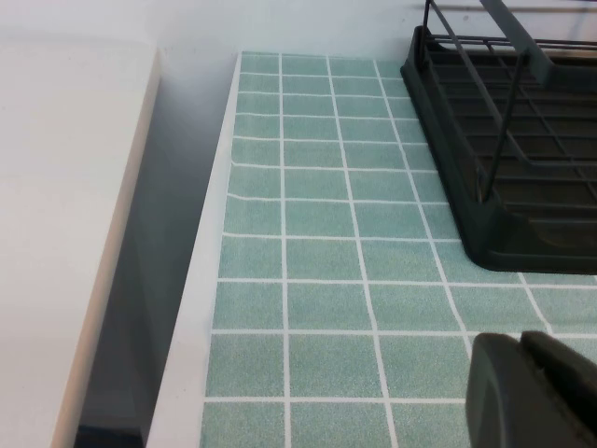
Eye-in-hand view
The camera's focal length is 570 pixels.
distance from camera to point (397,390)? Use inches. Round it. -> approx. 12in
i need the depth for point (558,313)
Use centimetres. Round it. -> approx. 35cm
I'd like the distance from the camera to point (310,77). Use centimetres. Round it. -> approx. 59cm
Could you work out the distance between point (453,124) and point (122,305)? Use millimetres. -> approx. 616mm
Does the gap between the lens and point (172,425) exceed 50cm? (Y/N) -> N
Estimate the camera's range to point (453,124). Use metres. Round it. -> approx. 0.46m
